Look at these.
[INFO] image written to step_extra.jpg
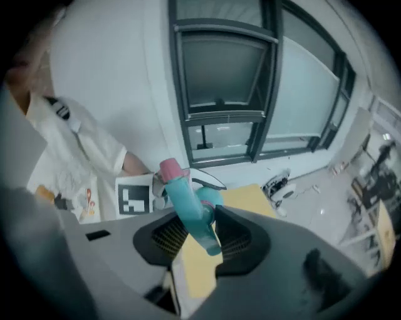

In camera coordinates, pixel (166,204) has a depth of 159 mm.
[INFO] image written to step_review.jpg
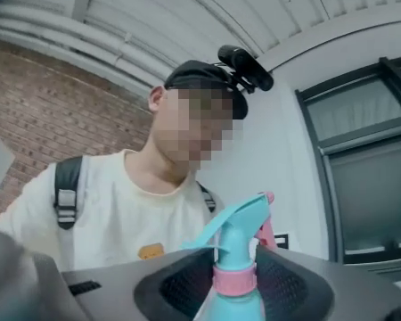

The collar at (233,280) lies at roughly 75 mm from the camera.
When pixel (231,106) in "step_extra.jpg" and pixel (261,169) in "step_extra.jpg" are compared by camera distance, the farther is pixel (261,169) in "step_extra.jpg".
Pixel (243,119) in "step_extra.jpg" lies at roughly 910 mm from the camera.
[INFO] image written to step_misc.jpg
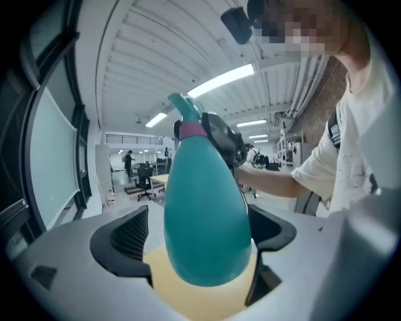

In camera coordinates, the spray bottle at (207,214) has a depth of 58 mm.
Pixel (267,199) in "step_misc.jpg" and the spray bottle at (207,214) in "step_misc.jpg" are 3348 mm apart.
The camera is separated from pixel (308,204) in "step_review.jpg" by 486 mm.
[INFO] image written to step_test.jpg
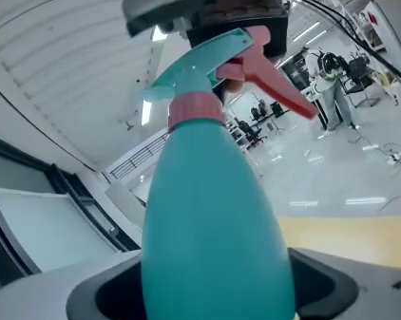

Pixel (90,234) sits 1652 mm from the camera.
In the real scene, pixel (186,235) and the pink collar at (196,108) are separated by 84 mm, point to point.
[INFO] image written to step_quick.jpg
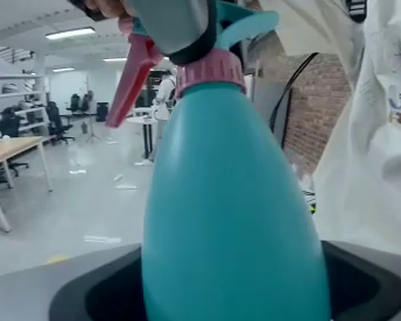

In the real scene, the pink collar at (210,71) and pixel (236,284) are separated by 99 mm, point to point.
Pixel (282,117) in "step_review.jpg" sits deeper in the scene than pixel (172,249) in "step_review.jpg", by 648 mm.
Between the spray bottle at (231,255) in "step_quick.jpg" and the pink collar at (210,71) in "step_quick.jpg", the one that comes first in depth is the spray bottle.
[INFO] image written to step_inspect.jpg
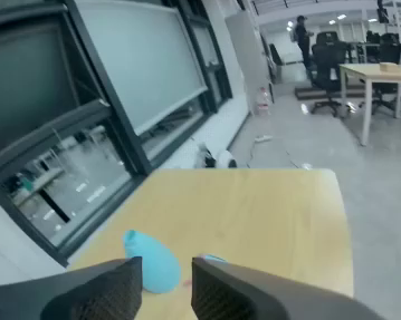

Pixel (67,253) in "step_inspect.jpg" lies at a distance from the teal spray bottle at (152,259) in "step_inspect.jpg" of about 1050 mm.
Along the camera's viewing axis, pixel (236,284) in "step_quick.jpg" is 55 mm out.
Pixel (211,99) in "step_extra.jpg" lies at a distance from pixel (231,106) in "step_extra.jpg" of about 263 mm.
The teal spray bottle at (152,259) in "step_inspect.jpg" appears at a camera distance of 242 mm.
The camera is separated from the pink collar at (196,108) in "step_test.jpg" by 103 mm.
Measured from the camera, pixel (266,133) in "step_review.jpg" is 934 mm away.
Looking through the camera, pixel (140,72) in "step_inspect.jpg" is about 1470 mm away.
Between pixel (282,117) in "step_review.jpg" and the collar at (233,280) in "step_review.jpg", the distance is 1058 mm.
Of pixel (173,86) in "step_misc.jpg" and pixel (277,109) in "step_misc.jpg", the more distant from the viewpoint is pixel (277,109) in "step_misc.jpg".
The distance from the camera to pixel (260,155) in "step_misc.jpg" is 2535 mm.
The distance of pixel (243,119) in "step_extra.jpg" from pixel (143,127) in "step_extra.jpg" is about 935 mm.
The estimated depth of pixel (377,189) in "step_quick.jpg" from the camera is 126 mm.
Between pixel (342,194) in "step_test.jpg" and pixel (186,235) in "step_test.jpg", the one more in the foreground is pixel (186,235) in "step_test.jpg".
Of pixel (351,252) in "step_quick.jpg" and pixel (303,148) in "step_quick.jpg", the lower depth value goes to pixel (351,252) in "step_quick.jpg".
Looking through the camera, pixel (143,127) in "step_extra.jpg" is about 602 mm away.
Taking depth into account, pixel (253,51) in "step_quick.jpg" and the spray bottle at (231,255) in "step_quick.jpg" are 4070 mm apart.
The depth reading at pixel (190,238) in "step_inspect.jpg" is 366 mm.
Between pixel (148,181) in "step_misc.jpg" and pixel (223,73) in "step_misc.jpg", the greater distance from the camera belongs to pixel (148,181) in "step_misc.jpg".
